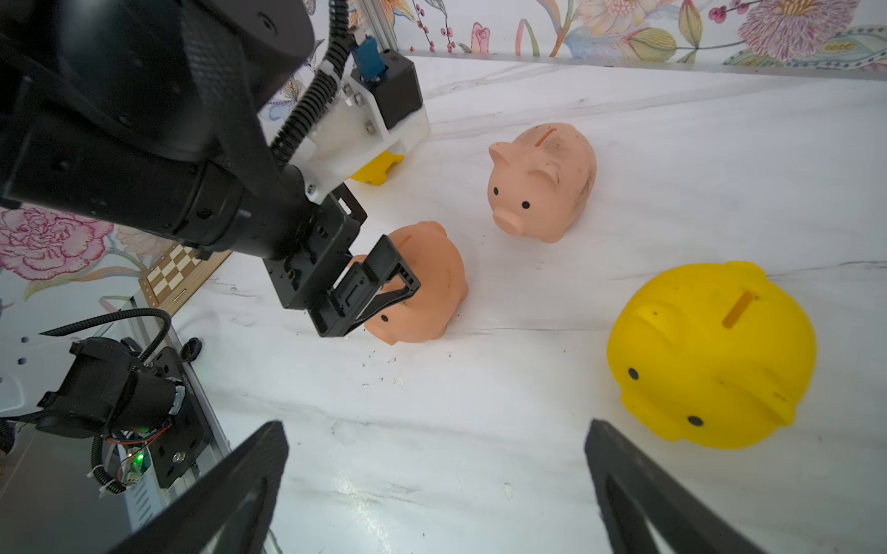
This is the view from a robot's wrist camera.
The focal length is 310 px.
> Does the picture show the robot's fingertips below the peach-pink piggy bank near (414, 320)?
Yes.
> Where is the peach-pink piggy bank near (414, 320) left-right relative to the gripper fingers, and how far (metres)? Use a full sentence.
Lining my fingers up with the peach-pink piggy bank near (414, 320) takes a sideways move of 0.019 metres left.
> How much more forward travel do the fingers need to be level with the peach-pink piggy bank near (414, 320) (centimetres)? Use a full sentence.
The remaining forward travel before the fingers are even with the peach-pink piggy bank near (414, 320) is 17.1 centimetres.
